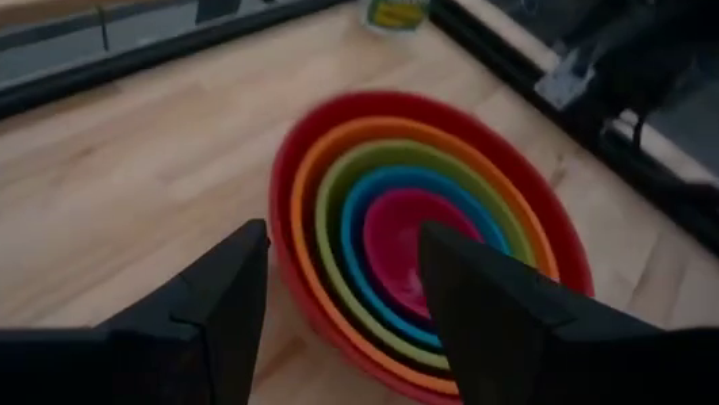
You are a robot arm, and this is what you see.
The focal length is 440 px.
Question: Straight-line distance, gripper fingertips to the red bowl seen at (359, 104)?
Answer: About 28.9 cm from the red bowl seen at (359, 104).

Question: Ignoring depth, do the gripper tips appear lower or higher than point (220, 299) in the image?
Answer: In the image, the gripper tips appear higher than point (220, 299).

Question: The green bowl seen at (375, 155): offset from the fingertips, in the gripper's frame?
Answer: In the gripper frame, the offset from the fingertips to the green bowl seen at (375, 155) is 4.6 cm to the right, 6.8 cm down and 27.1 cm forward.

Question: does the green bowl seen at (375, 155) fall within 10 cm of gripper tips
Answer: no

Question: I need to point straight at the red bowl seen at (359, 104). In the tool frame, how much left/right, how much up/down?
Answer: The alignment correction needed for the red bowl seen at (359, 104) in gripper coordinates is 3.1 cm to the right and 2.7 cm down.

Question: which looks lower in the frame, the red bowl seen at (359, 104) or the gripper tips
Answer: In the frame, the gripper tips appear lower than the red bowl seen at (359, 104).

